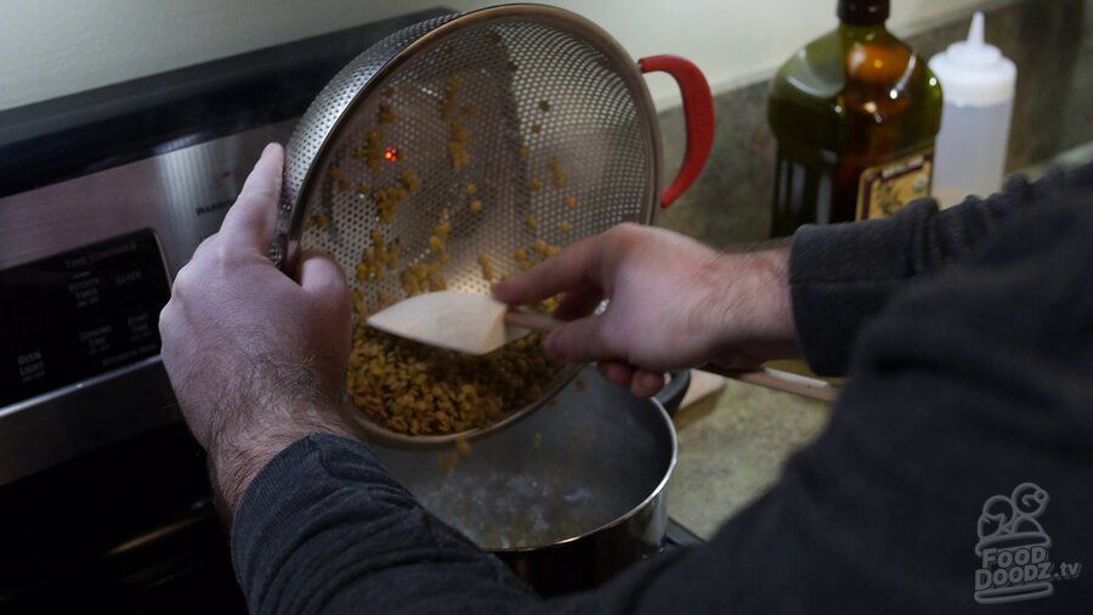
Q1. How long is the wooden spoon at (514, 323) in reality? A rough figure will do.
A1. approximately 0.3 m

Q2. Width of the white squeeze bottle at (972, 117) greater than 0.12 m? Write 1 for yes and 0 for no.
A2. 0

Q3. What is the Euclidean distance between the stainless steel pot at (558, 484) and the white squeeze bottle at (972, 117)? A rough figure will do.
A3. approximately 0.5 m

